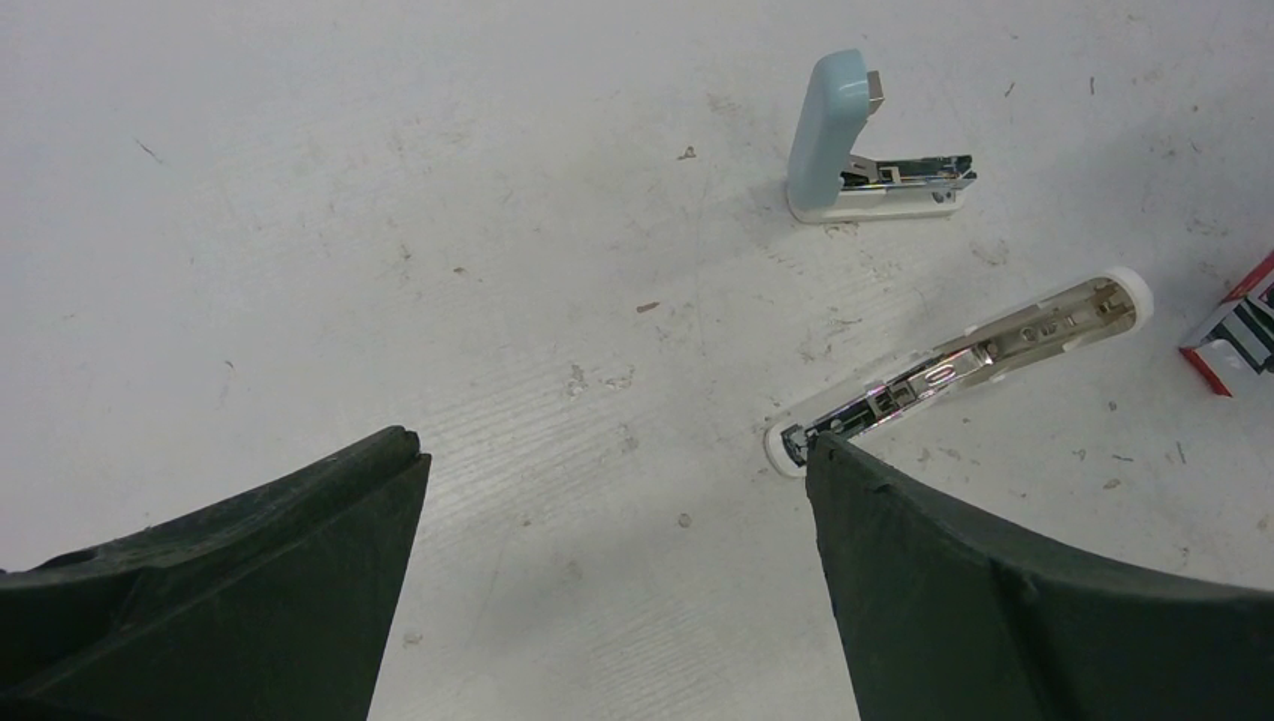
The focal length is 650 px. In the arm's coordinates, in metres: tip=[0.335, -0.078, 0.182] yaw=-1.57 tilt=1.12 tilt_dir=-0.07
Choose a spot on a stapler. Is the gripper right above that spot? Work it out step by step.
Stapler: at (1098, 308)
Going straight down, the gripper lands at: (568, 482)
Offset right in the picture ~ 0.200 m
Offset up in the picture ~ 0.066 m
Picture right, in the arm's axes = (cos(yaw), sin(yaw)) = (cos(-1.57), sin(-1.57)) = (0.001, -1.000)
Picture up, in the arm's axes = (-sin(yaw), cos(yaw)) = (1.000, 0.001)
Move = offset right * picture right + offset up * picture up = 0.200 * (0.001, -1.000) + 0.066 * (1.000, 0.001) = (0.066, -0.200) m
Target = tip + move = (0.335, -0.078) + (0.066, -0.200) = (0.401, -0.278) m
Distance to move = sqrt(0.066**2 + (-0.200)**2) = 0.211 m
Lined up (within 0.02 m)? 0.211 >= 0.02, so no
